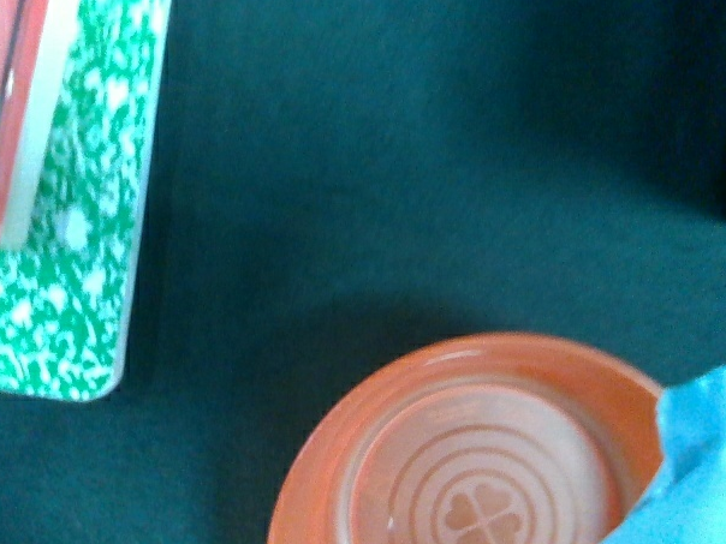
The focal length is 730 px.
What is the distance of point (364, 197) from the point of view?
22.7cm

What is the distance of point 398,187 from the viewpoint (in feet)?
0.745

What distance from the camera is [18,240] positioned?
0.220 metres

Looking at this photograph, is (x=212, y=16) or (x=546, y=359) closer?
(x=546, y=359)

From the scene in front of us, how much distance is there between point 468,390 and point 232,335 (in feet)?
0.247

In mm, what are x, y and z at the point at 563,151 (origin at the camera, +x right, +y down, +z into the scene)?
(62, -37, 225)

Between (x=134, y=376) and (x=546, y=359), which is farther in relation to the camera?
(x=134, y=376)

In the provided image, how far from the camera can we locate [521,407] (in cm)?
22.3

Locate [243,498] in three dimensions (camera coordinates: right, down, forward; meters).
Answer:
(-0.037, 0.071, 0.229)

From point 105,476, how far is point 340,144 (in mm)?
127

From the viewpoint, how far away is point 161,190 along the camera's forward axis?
0.753 ft

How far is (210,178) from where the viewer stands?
9.02 inches

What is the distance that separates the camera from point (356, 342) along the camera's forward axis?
228 mm

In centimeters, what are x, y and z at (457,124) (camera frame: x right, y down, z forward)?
(2.9, -4.6, 22.6)

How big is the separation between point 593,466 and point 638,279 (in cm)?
5.9

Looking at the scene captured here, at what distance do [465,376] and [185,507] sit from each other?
3.79 inches

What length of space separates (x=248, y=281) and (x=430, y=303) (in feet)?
0.189

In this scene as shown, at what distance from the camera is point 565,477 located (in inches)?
8.74

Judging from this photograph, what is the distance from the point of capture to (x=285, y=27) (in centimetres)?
22.8

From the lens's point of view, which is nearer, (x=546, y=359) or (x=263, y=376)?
(x=546, y=359)

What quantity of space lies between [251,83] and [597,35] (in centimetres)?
10.7
